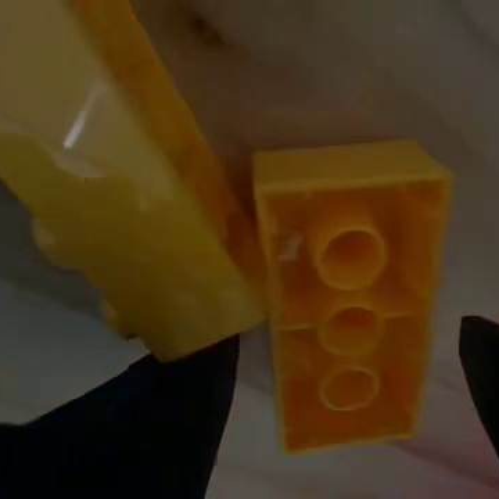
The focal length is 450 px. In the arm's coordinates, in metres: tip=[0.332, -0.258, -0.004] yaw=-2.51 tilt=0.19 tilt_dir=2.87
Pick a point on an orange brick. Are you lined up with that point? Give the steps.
Orange brick: at (348, 298)
Spot straight below the gripper: (354, 327)
Error right in the image ≈ -0.006 m
Error up in the image ≈ 0.023 m
Image right, in the arm's axes = (cos(yaw), sin(yaw)) = (cos(-2.51), sin(-2.51)) = (-0.807, -0.590)
Image up, in the arm's axes = (-sin(yaw), cos(yaw)) = (0.590, -0.807)
Move = error right × image right + error up × image up = -0.006 × (-0.807, -0.590) + 0.023 × (0.590, -0.807) = (0.018, -0.015) m
Goal = tip + move = (0.332, -0.258) + (0.018, -0.015) = (0.350, -0.273) m
Distance to move = √(0.018² + (-0.015)²) = 0.023 m
Lined up (within 0.02 m)? 0.023 ≥ 0.02, so no
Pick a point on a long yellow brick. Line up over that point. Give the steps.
Long yellow brick: at (140, 208)
Spot straight below the gripper: (354, 327)
Error right in the image ≈ -0.036 m
Error up in the image ≈ 0.046 m
Image right, in the arm's axes = (cos(yaw), sin(yaw)) = (cos(-2.51), sin(-2.51)) = (-0.807, -0.590)
Image up, in the arm's axes = (-sin(yaw), cos(yaw)) = (0.590, -0.807)
Move = error right × image right + error up × image up = -0.036 × (-0.807, -0.590) + 0.046 × (0.590, -0.807) = (0.056, -0.016) m
Goal = tip + move = (0.332, -0.258) + (0.056, -0.016) = (0.388, -0.274) m
Distance to move = √(0.056² + (-0.016)²) = 0.058 m
Lined up before moving (within 0.02 m)? 0.058 ≥ 0.02, so no
